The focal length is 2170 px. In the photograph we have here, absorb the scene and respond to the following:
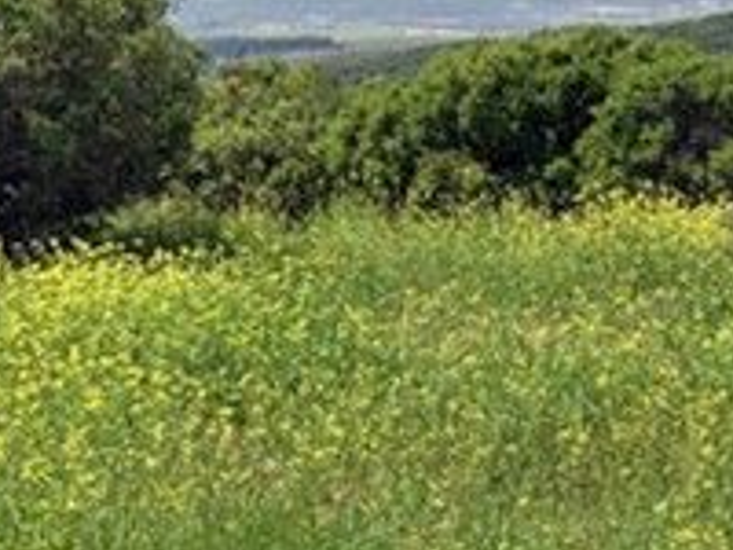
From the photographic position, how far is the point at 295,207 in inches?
774

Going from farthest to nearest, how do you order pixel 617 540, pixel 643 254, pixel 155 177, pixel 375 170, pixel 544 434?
pixel 375 170 > pixel 155 177 > pixel 643 254 > pixel 544 434 > pixel 617 540

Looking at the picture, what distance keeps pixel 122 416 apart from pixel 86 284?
2.86 metres

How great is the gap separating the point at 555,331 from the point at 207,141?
9870mm

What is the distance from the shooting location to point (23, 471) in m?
6.91

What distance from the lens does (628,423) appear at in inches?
318

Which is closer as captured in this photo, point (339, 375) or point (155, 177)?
point (339, 375)

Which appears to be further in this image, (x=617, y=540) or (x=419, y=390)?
(x=419, y=390)

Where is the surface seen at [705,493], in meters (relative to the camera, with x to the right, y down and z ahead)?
(1.13, 0.73, 7.24)

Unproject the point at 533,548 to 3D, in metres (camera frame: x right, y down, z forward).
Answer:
(0.47, 0.78, 6.21)

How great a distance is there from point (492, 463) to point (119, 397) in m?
1.46

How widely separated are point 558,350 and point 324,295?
252 cm

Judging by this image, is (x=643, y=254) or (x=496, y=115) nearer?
(x=643, y=254)

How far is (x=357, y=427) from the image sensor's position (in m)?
7.94

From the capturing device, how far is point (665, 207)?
15.6 meters

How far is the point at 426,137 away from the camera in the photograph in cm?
2257

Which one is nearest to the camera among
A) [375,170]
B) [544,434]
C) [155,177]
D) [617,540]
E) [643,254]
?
[617,540]

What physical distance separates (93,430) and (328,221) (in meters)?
7.90

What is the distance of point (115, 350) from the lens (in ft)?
30.4

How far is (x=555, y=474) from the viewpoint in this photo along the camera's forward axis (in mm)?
7598

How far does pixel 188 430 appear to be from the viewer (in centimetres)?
775

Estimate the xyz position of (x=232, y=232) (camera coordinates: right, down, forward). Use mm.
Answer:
(-867, -275, 14669)

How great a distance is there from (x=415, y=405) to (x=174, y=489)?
1.68 m
